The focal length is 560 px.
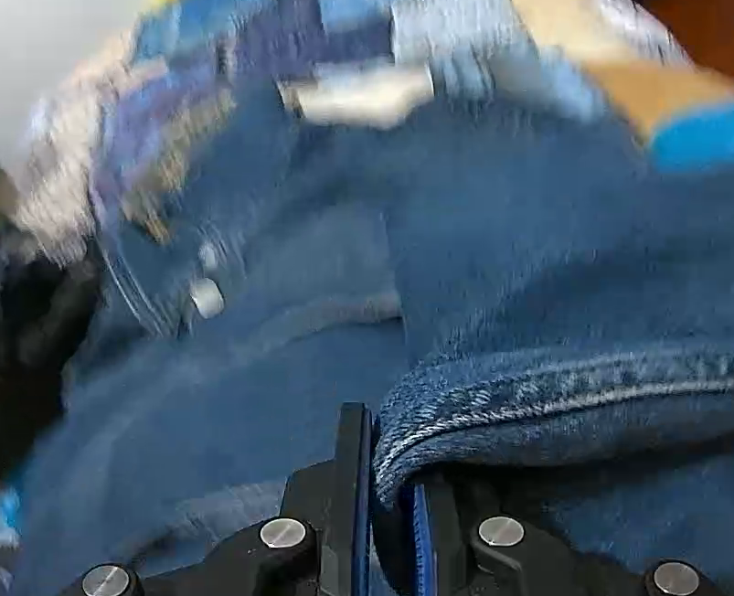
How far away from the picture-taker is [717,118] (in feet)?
0.750

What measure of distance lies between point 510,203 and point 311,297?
99mm

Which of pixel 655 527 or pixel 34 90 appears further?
pixel 34 90

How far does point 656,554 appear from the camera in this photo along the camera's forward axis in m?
0.113

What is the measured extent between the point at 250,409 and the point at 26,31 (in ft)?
5.242

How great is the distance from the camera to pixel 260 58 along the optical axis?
23.67 inches

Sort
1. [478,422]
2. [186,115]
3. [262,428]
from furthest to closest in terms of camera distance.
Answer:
1. [186,115]
2. [262,428]
3. [478,422]

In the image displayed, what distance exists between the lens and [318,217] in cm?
28.0

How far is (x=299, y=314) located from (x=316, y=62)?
1.361 ft

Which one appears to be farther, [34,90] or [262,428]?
[34,90]

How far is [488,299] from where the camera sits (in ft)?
0.545

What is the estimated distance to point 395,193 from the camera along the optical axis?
0.240 m

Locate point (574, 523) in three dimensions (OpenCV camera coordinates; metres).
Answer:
(0.050, 0.055, 0.123)

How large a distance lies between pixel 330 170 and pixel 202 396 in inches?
4.92

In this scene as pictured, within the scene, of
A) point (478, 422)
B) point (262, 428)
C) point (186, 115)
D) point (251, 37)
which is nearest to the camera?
point (478, 422)

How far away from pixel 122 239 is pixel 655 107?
13.35 inches

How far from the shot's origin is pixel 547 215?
183 millimetres

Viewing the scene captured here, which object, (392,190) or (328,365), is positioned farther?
(392,190)

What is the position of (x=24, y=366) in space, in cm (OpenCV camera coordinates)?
(-28.8, 5.9, 40.9)

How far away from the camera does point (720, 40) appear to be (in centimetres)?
93.1

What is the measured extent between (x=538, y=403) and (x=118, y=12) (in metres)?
1.601

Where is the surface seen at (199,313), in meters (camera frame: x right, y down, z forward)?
(-0.097, 0.009, 0.316)

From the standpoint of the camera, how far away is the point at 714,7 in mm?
982
